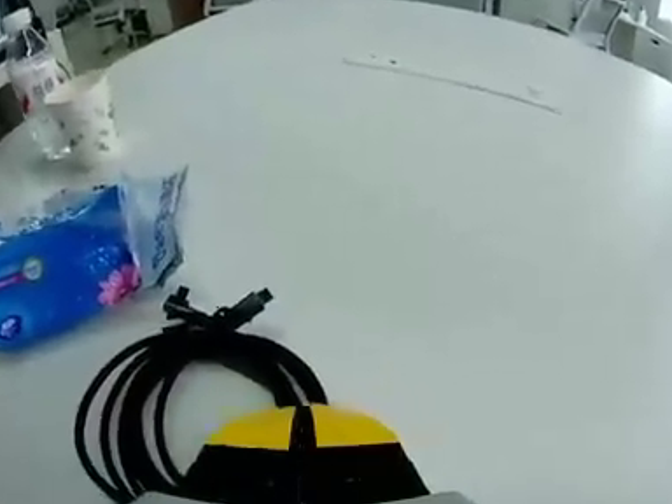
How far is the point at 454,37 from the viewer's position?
564 mm

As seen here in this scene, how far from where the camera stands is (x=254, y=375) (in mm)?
169

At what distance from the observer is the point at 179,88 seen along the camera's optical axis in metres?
0.410

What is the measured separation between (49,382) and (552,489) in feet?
0.883

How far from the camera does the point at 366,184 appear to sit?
10.53 inches

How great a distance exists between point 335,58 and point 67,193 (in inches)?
14.93

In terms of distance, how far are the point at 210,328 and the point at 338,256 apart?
8.7 cm

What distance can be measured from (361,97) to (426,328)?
27.3 centimetres

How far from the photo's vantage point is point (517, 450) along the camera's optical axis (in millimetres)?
142

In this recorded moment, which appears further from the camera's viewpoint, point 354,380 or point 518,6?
point 518,6

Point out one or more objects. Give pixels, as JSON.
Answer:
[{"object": "black cable coil", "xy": [165, 382]}]

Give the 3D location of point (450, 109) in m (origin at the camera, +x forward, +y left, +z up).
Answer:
(0.357, -0.124, 0.147)

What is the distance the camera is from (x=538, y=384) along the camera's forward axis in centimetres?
16.4

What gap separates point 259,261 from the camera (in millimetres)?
219

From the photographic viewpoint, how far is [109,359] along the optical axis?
0.554 feet

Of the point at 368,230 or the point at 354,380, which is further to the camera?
the point at 368,230

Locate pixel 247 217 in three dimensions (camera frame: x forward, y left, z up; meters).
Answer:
(0.245, 0.059, 0.023)

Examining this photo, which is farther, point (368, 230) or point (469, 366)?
point (368, 230)
